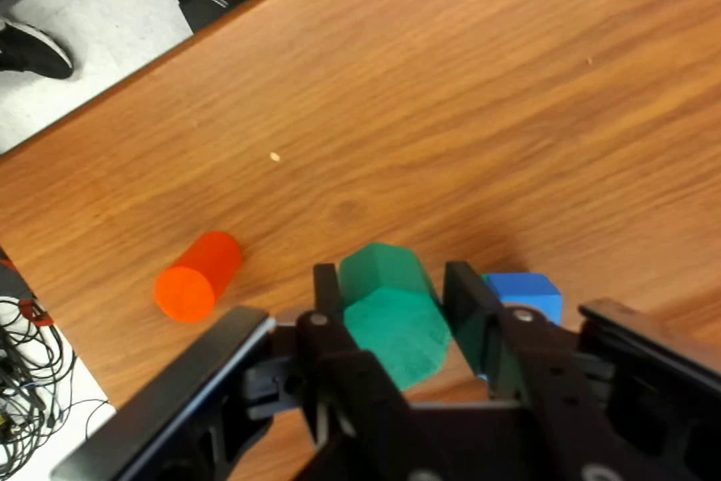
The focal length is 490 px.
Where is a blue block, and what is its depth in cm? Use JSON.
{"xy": [520, 288], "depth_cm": 24.9}
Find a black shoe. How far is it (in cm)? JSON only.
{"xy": [22, 51], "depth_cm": 93.1}
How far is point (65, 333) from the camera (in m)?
0.33
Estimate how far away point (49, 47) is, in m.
0.96
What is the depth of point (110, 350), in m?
0.33
